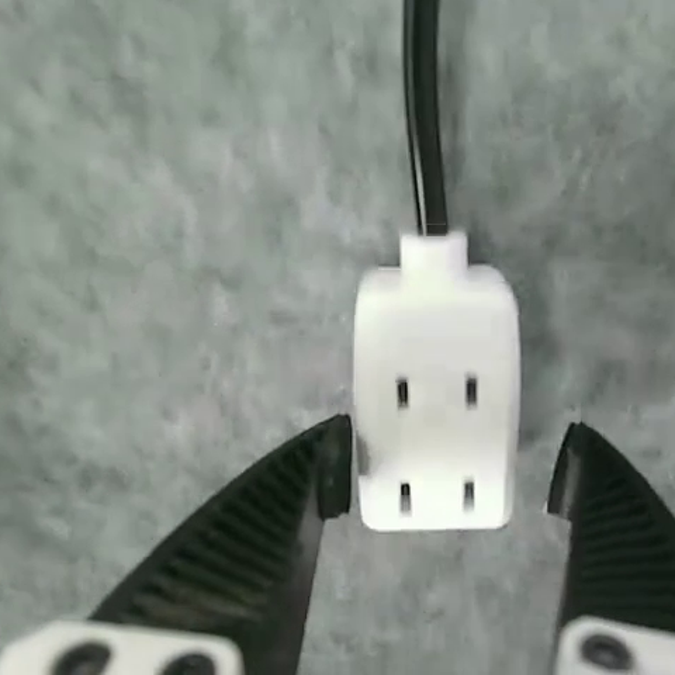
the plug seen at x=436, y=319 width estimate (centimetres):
3
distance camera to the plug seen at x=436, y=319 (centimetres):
11
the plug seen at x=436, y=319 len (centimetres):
5
